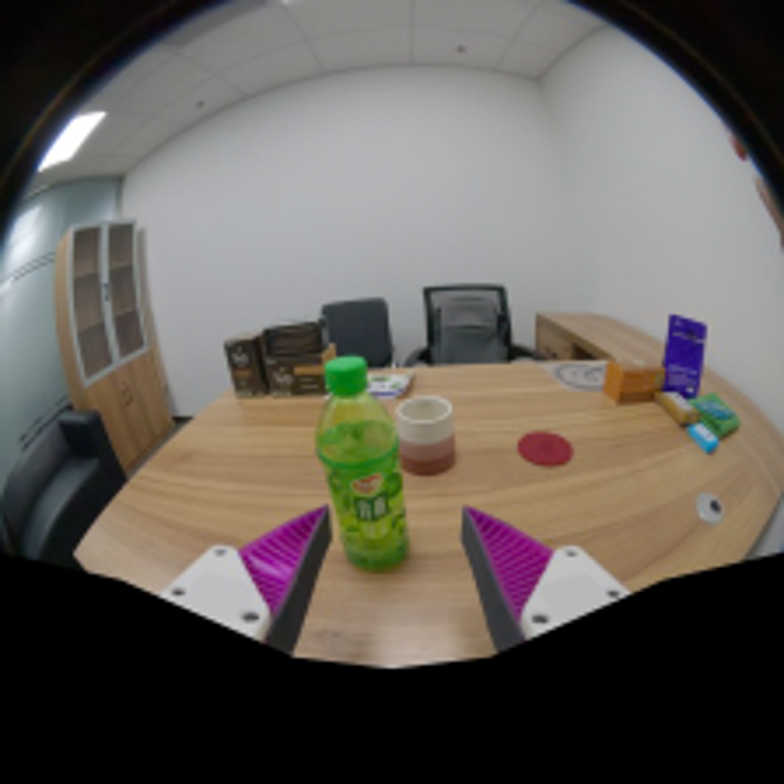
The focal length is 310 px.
**Question:** I'm about to grab the green bottle. How wide is it, in meters? Round it. Number only. Write "not visible" for anything that's not in the picture.
**Answer:** 0.05

**Question:** Estimate how far from the lens the wooden table at column 211, row 491 is. Give it in meters. Round it. Number only. Write "not visible" for anything that's not in the picture.
**Answer:** 0.37

**Question:** Where in the image do you see the cup, and how far from the camera (in meters)? Write "not visible" for anything that's not in the picture.
**Answer:** column 428, row 435, 0.35 metres

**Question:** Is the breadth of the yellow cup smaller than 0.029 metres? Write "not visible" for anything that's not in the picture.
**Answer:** not visible

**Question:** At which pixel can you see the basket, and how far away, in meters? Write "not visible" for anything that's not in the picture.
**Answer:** not visible

